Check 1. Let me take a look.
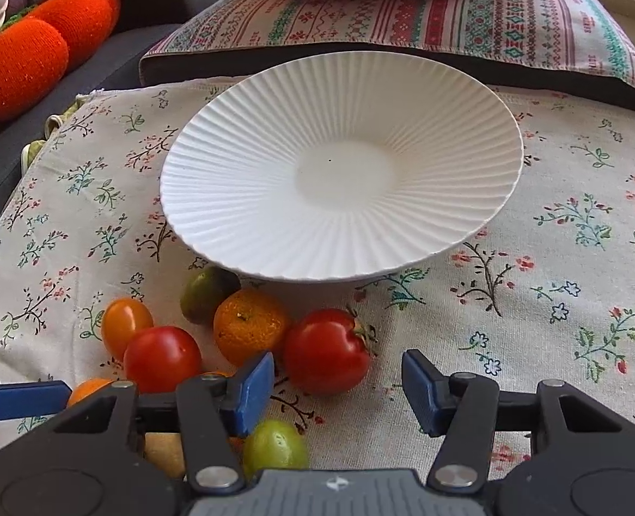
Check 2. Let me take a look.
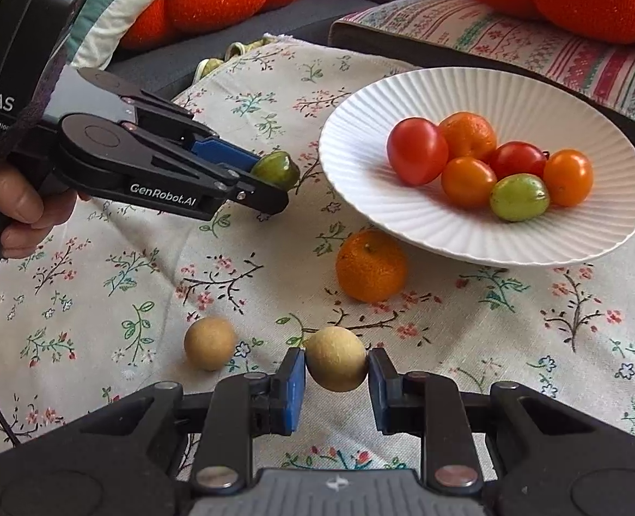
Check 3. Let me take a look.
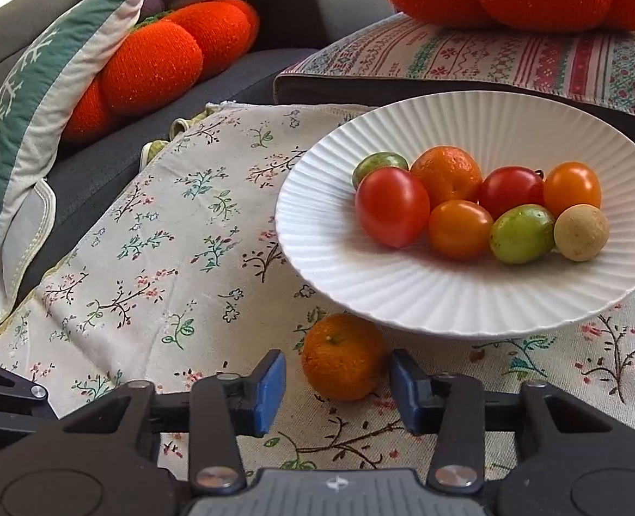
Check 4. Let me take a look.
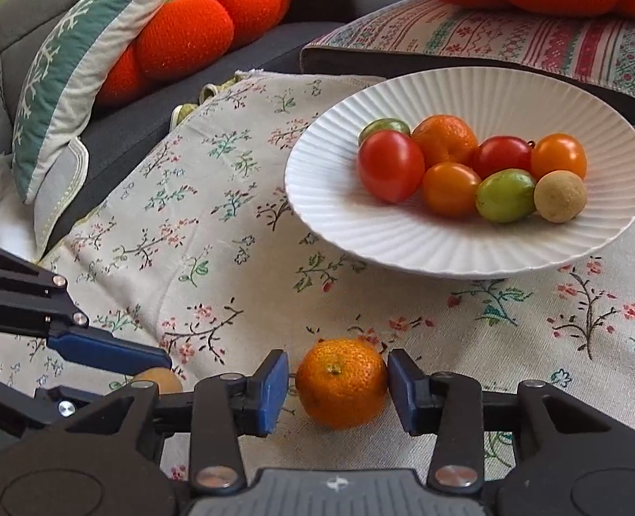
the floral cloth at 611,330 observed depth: 0.147 metres
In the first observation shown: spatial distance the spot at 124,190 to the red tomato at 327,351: 0.239 metres
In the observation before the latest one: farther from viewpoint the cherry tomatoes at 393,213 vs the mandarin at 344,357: the cherry tomatoes
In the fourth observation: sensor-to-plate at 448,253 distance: 0.173 metres
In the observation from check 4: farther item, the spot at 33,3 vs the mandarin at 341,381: the spot at 33,3
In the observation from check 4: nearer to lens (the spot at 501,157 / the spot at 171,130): the spot at 501,157
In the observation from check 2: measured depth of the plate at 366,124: 0.273 metres
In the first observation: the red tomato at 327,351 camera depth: 0.162 metres
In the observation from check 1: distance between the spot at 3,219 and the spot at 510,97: 0.482 metres
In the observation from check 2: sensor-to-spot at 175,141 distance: 0.237 metres
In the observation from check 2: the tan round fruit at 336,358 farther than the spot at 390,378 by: 0.027 metres
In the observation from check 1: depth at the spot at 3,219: 0.317 metres
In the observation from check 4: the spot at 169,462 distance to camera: 0.167 metres
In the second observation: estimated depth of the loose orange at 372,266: 0.195 metres
